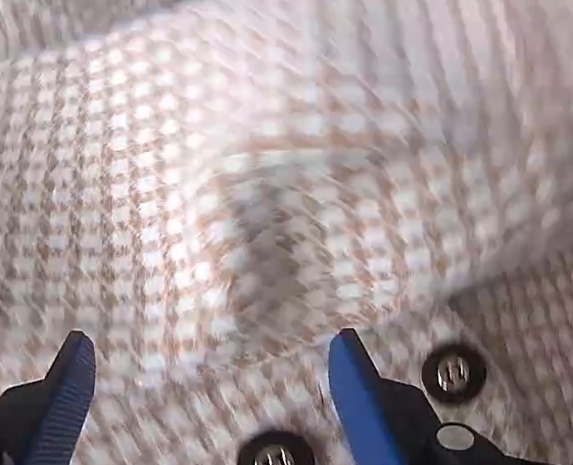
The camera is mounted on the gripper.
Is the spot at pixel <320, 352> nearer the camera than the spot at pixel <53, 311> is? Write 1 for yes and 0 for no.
0
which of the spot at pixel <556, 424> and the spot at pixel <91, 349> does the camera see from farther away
I think the spot at pixel <556, 424>.
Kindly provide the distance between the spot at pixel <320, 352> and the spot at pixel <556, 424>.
The distance is about 0.103 meters.
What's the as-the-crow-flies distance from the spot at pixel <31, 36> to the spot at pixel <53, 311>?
I'd say 0.197 meters.
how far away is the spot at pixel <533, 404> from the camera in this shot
About 0.177 meters from the camera.
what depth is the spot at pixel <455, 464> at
Roughly 0.073 meters.
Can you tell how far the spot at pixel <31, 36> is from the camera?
The camera is 0.262 meters from the spot at pixel <31, 36>.
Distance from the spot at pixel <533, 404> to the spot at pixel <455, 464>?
It comes to 0.130 meters.
